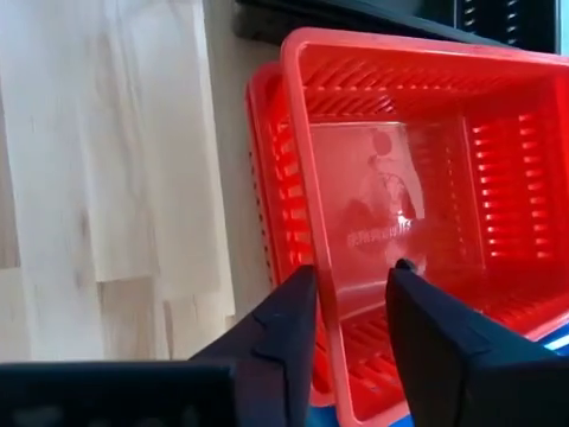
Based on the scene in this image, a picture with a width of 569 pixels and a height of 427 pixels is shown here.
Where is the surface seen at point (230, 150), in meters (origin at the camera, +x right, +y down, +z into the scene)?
(-0.045, -0.054, 0.335)

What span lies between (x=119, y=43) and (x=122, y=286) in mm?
187

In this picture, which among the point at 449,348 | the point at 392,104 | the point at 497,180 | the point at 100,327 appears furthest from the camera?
the point at 100,327

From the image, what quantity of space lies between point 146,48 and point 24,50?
0.265 ft

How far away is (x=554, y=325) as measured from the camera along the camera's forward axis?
0.529ft

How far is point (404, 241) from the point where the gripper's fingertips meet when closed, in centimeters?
11.7

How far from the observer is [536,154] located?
202 mm

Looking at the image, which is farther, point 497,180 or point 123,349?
point 123,349

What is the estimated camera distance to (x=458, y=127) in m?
0.235

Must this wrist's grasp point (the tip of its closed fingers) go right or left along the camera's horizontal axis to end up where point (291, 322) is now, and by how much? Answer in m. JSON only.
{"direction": "left", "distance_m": 0.019}

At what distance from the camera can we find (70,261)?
291 millimetres

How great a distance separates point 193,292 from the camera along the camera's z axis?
320 mm

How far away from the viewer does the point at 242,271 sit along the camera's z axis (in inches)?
13.18

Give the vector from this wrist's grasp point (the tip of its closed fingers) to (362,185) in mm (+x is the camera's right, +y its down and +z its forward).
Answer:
(23, -34, 100)

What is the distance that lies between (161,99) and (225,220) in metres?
0.110

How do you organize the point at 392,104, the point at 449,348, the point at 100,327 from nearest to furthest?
the point at 449,348, the point at 392,104, the point at 100,327

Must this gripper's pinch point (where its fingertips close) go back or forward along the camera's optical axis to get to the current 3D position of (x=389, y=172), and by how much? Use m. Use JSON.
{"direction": "forward", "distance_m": 0.109}

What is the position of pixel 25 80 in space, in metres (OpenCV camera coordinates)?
(-0.182, -0.094, 0.285)

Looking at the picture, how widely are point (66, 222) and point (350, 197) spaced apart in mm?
212

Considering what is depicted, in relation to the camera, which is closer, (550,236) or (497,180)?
(550,236)

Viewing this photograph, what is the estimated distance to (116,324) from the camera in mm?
299

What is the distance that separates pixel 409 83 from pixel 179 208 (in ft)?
0.694

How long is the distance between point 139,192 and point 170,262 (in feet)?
0.196

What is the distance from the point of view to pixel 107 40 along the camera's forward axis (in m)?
0.304

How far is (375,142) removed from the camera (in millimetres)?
213

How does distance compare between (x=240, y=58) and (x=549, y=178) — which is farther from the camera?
(x=240, y=58)

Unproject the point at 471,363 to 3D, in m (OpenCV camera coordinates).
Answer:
(0.029, 0.024, 0.057)
